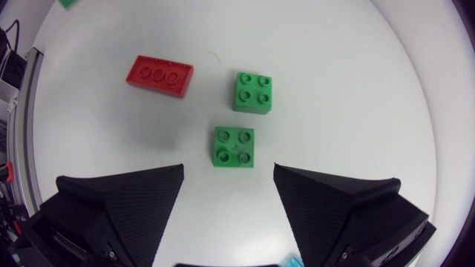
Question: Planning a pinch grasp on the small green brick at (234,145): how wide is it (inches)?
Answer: 1.2

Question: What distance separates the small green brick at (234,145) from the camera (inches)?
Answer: 5.1

